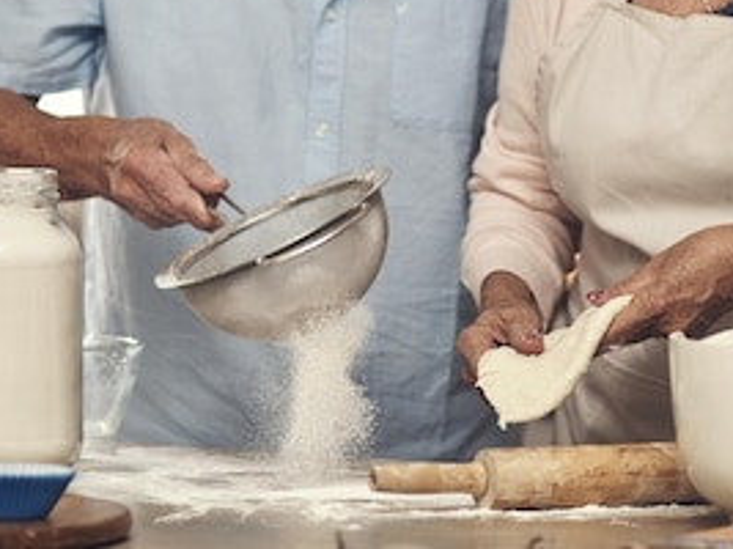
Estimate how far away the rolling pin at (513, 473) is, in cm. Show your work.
Edges: (369, 484), (687, 473)
True span ~ 22.4 cm
Span in pixels = sqrt((687 - 369)**2 + (484 - 473)**2) = 318 px
Focal length ~ 2800 px
Distance from the camera = focal length * true span / span in pixels = 2800 * 22.4 / 318 = 197.2 cm
